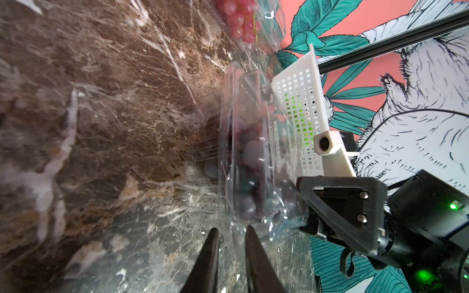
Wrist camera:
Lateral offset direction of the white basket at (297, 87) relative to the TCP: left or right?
right
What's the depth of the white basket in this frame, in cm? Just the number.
37
